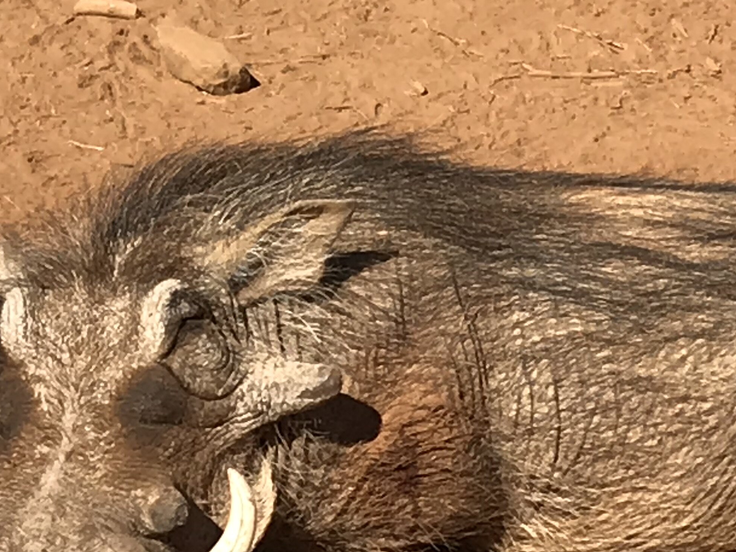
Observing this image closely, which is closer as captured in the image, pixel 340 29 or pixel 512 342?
pixel 512 342

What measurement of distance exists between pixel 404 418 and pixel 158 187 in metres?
0.90

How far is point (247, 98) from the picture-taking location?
21.9ft

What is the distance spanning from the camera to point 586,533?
472 centimetres

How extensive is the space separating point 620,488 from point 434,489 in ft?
1.72

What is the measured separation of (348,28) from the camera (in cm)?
705

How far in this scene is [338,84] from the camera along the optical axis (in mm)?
6743

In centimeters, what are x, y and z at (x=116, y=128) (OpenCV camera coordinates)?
(-90, -52, 646)

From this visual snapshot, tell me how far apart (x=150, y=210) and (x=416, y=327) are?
741 millimetres

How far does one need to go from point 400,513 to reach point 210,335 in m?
0.69

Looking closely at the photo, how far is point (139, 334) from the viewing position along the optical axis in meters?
4.22

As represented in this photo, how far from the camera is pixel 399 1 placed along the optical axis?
7.20 metres

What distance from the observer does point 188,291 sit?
4.31 meters

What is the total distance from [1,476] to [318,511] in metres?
0.82

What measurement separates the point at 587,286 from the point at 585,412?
1.09ft

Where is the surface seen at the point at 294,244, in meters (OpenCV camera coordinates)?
(-0.18, -0.08, 4.47)

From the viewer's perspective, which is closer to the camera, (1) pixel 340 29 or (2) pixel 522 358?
(2) pixel 522 358

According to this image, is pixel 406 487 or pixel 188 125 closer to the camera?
pixel 406 487

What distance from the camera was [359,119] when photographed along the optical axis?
259 inches

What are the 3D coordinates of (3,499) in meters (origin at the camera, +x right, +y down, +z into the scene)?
(-0.81, 0.50, 3.99)

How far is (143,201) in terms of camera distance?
4638mm
